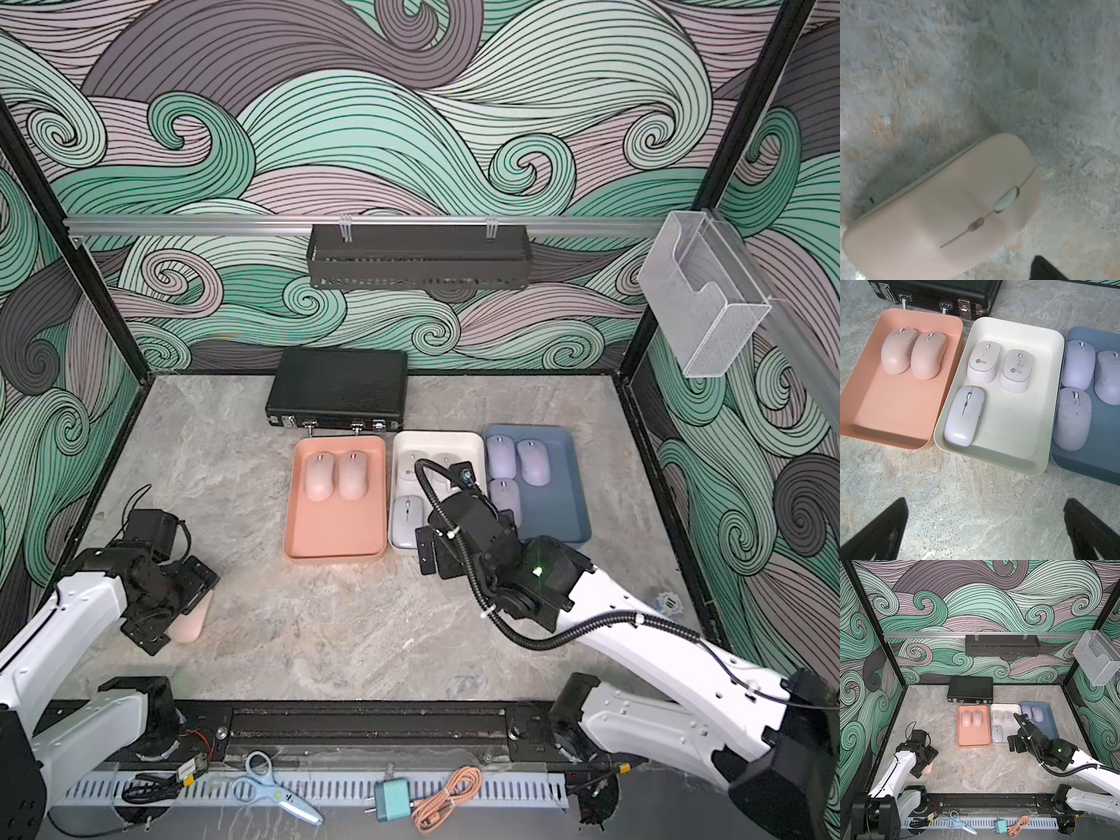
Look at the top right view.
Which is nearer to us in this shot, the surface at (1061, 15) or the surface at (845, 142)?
Between the surface at (1061, 15) and the surface at (845, 142), the one closer to the camera is the surface at (845, 142).
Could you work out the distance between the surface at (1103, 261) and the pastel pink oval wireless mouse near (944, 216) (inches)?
The estimated distance from the pastel pink oval wireless mouse near (944, 216) to the surface at (1103, 261) is 6.0in.
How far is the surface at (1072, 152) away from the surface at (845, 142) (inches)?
The real-world distance between the surface at (1072, 152) and the surface at (845, 142) is approximately 5.1in.
